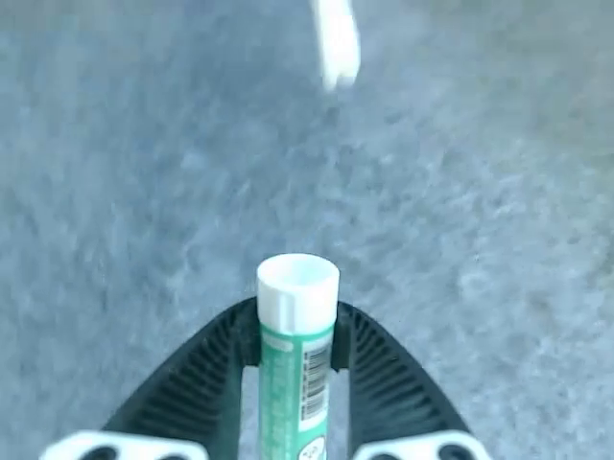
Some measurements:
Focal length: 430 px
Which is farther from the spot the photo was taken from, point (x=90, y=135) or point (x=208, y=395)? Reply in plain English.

Of the two, point (x=90, y=135) and point (x=208, y=395), the farther is point (x=90, y=135).

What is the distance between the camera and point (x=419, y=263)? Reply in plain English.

The range from the camera to point (x=419, y=263) is 204 mm.

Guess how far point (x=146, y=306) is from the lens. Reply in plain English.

The range from the camera to point (x=146, y=306) is 193 mm.

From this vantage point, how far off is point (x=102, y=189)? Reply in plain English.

The photo places point (x=102, y=189) at a depth of 197 mm.

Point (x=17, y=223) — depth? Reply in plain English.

In this image, the depth of point (x=17, y=223) is roughly 193 mm.

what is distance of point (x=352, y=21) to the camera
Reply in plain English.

The photo places point (x=352, y=21) at a depth of 211 mm.

